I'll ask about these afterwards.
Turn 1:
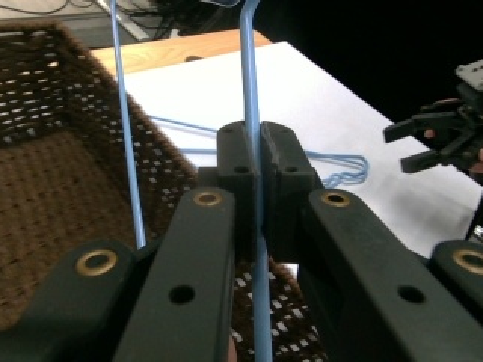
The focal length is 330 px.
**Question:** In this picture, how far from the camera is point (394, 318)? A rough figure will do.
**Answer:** 5 cm

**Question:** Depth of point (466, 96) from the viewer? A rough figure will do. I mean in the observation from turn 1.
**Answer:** 38 cm

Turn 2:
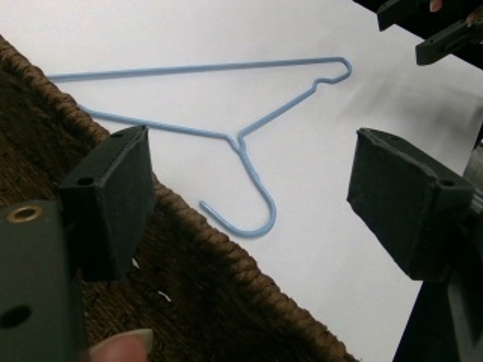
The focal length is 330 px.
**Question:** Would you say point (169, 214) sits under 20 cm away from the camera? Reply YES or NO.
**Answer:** YES

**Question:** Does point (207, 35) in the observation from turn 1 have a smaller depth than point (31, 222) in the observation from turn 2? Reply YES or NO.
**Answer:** NO

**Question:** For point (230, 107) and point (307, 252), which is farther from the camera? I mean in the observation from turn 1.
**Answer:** point (230, 107)

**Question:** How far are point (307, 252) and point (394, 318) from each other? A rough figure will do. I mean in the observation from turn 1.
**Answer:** 4 cm

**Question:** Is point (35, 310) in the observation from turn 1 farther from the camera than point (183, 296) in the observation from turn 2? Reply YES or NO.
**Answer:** NO

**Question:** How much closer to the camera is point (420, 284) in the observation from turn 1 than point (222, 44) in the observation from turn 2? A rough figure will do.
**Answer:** 33 cm

